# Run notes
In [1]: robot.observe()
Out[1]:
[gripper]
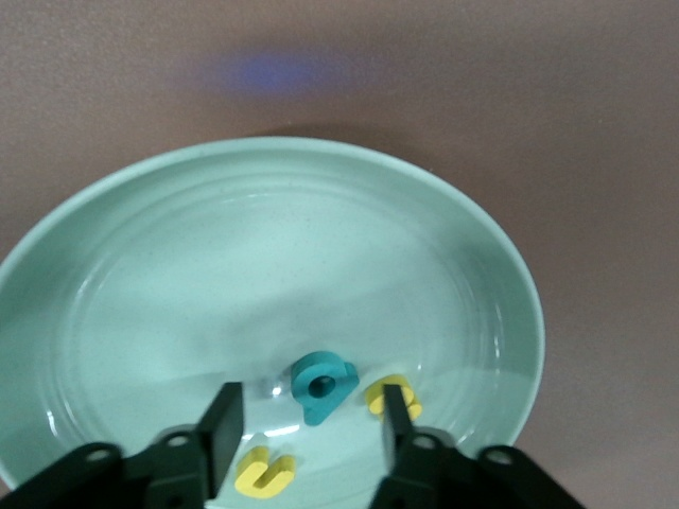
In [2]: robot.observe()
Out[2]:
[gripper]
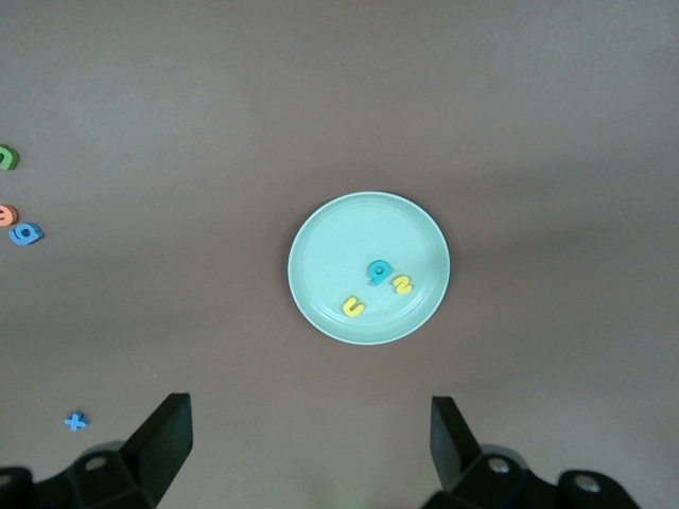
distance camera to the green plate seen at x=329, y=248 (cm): 51.5
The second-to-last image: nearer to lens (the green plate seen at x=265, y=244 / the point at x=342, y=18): point at x=342, y=18
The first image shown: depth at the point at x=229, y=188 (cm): 13.0
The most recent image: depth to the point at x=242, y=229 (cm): 51.1
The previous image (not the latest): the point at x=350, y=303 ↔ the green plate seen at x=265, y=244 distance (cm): 4.1
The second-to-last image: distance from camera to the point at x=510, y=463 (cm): 10.3
